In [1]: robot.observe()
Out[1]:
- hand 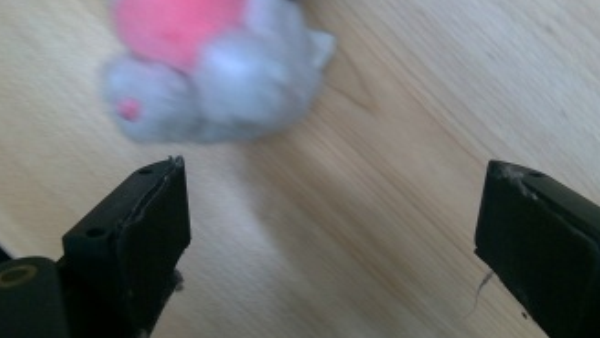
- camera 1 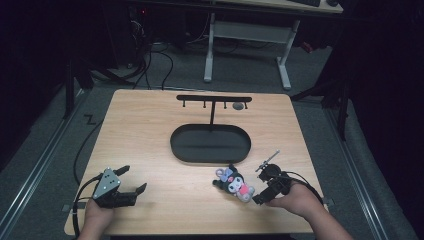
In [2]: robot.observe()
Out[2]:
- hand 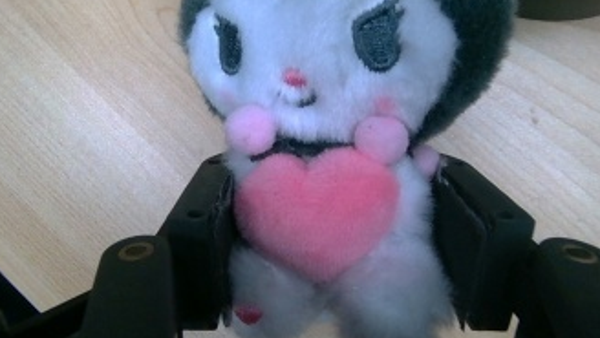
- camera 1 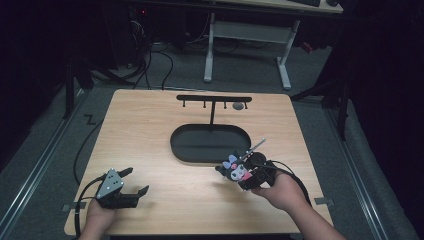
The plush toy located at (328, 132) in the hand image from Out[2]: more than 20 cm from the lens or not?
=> Nope.
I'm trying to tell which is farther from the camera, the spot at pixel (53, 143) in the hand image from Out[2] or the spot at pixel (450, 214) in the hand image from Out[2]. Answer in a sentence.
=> The spot at pixel (53, 143) in the hand image from Out[2] is further away.
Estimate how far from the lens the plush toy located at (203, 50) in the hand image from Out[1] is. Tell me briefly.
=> Estimated at 8.6 cm.
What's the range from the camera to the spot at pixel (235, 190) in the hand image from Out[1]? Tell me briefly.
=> Roughly 14.3 cm.
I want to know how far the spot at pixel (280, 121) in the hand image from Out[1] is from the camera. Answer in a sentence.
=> The camera is 9.6 cm from the spot at pixel (280, 121) in the hand image from Out[1].
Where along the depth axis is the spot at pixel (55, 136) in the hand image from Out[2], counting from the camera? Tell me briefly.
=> 18.0 cm, roughly.
